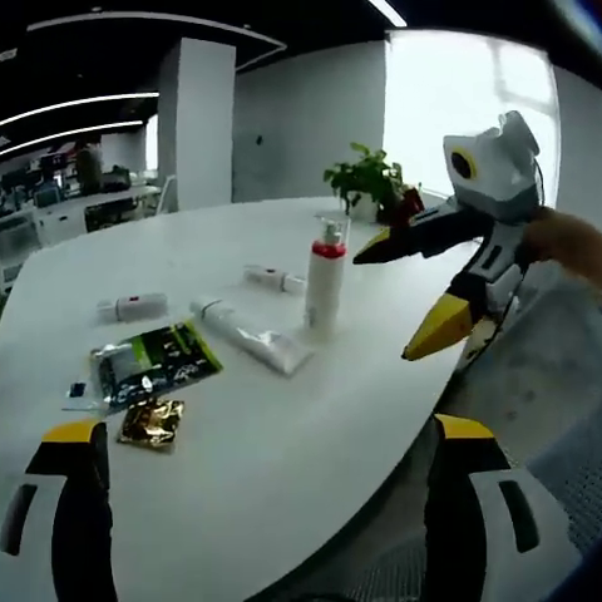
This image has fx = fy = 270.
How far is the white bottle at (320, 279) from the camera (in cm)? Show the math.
Real span ≈ 4.4 cm
Edge pixels: (307, 277), (341, 282)
Span in the image = sqrt((341 - 307)^2 + (282 - 277)^2) = 34 px
Depth = focal length * real span / span in the image = 270 * 4.4 / 34 = 34.9 cm
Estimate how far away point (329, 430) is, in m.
0.239
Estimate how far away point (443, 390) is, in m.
0.271
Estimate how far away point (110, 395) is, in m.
0.254
